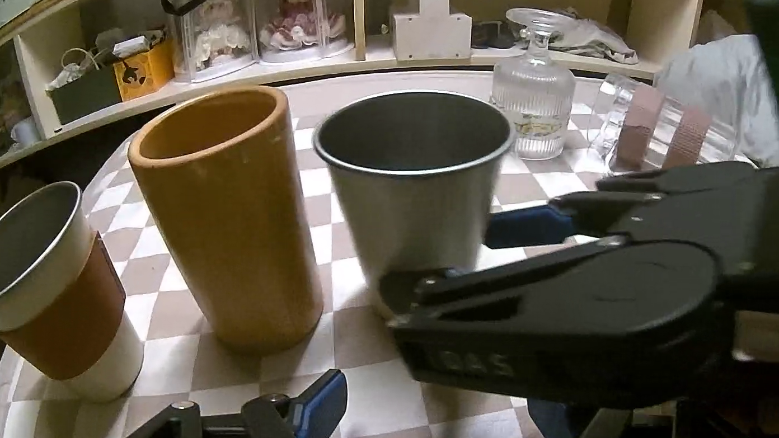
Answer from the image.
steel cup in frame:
yes
